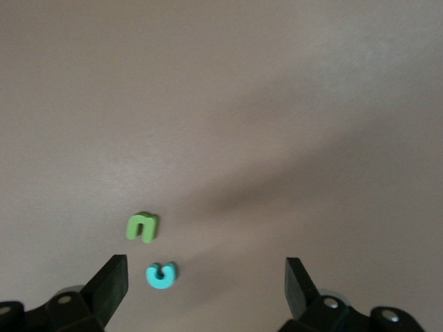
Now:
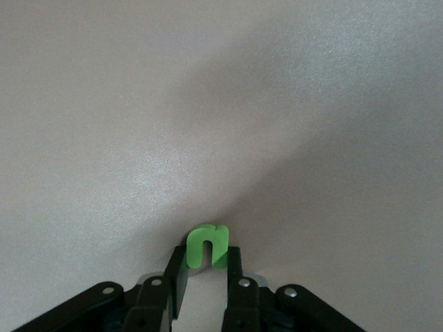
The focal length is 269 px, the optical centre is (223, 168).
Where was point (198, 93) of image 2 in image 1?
[148, 129]
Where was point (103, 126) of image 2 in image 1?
[86, 141]
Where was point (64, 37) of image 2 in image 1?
[69, 82]
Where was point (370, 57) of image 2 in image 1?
[259, 124]
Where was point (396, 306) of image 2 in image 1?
[258, 283]
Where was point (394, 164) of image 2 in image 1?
[266, 193]
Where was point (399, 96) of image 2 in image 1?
[274, 151]
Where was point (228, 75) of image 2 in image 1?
[169, 121]
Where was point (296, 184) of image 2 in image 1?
[203, 196]
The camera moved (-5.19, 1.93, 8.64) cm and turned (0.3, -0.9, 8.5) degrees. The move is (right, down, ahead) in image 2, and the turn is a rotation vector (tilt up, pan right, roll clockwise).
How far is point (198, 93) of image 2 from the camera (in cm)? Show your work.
Match in image 1: (148, 129)
Lens distortion: small
With the camera's turn undone = (148, 129) rotated by (-0.3, 0.9, -8.5) degrees = (148, 142)
Parallax in x = 148 - 198 = -50 px
Pixels from centre = 148 - 223 = -75 px
Depth = (focal length · move right - pixels from centre · move ahead) / parallax = (269 · (-5.19) - (-75) · 8.64) / (-50) = (-1396.11 - (-648)) / (-50) = -748.11 / (-50) = 15.0 cm
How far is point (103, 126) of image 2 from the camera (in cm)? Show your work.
Match in image 1: (86, 141)
Lens distortion: small
With the camera's turn undone = (86, 141) rotated by (-0.3, 0.9, -8.5) degrees = (89, 163)
Parallax in y = 163 - 126 = 37 px
Pixels from centre = 163 - 168 = -5 px
Depth = (focal length · move down - pixels from centre · move ahead) / parallax = (269 · 1.93 - (-5) · 8.64) / 37 = (519.17 - (-43.2)) / 37 = 562.37 / 37 = 15.2 cm
